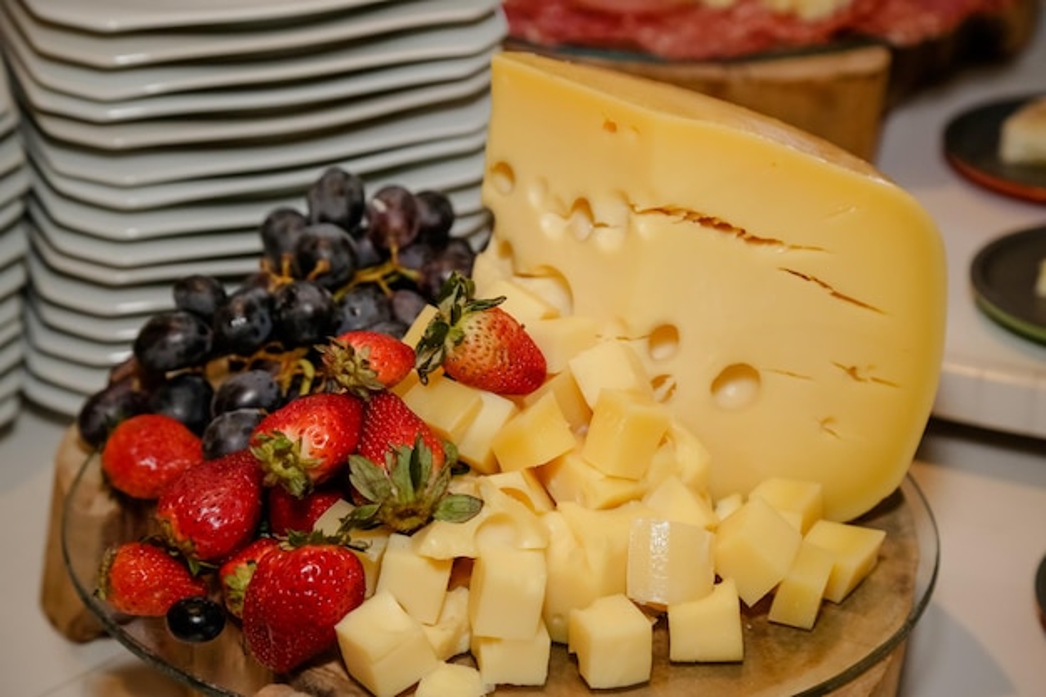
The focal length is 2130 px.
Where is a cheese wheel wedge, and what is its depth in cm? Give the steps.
Location: (726, 269)
Opposite edges: (492, 79), (923, 427)
Size in pixels = sqrt((923 - 492)^2 + (427 - 79)^2) = 554 px
Physical size: about 19.1 cm
Depth = focal length * physical size / size in pixels = 2130 * 19.1 / 554 = 73.4 cm
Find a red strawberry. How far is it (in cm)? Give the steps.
Location: (403, 472)
Opposite edges: (371, 396), (425, 524)
Size in pixels = sqrt((425 - 371)^2 + (524 - 396)^2) = 139 px
Physical size: about 4.4 cm
Depth = focal length * physical size / size in pixels = 2130 * 4.4 / 139 = 67.4 cm
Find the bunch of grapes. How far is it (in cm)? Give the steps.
Location: (284, 311)
Opposite edges: (84, 438), (448, 201)
Size in pixels = sqrt((448 - 84)^2 + (438 - 201)^2) = 434 px
Physical size: about 16.4 cm
Depth = focal length * physical size / size in pixels = 2130 * 16.4 / 434 = 80.5 cm
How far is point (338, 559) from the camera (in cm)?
67.7
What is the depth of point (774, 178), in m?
0.713
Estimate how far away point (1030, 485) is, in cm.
90.2
